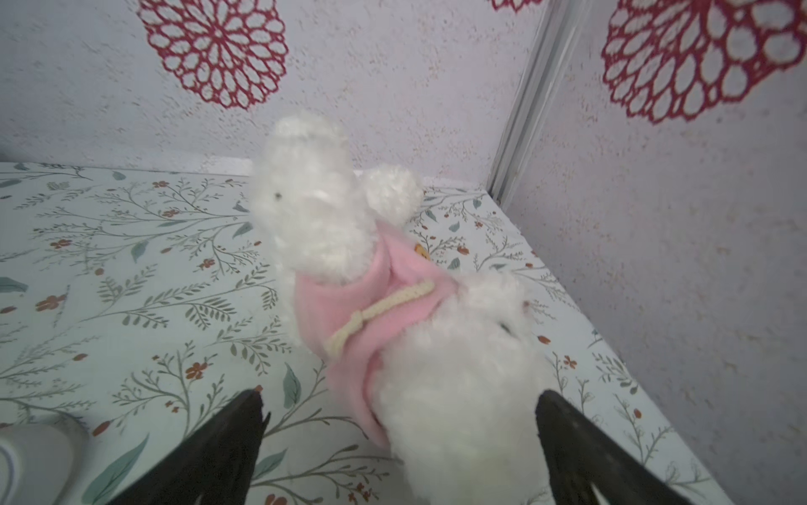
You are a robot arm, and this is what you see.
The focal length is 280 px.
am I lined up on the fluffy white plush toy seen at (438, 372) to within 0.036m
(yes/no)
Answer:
yes
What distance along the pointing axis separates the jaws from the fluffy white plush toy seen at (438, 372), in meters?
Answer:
0.020m
